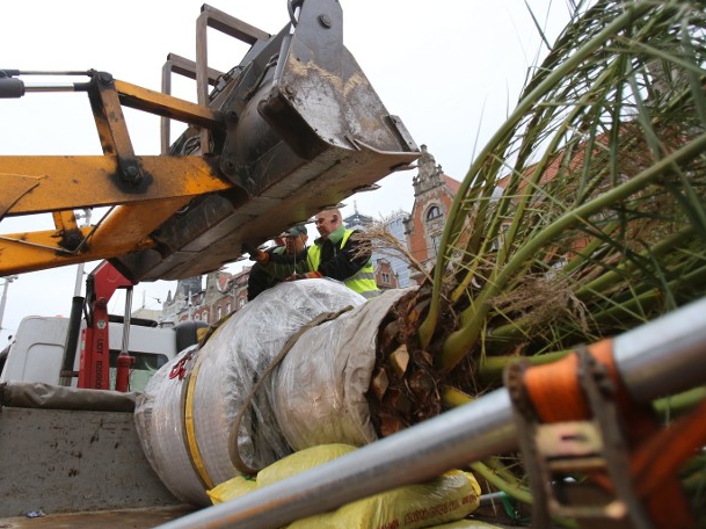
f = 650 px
<question>Where along the depth axis is the excavator bucket at x=282, y=144, counting from the camera (cm)?</question>
<answer>359</answer>
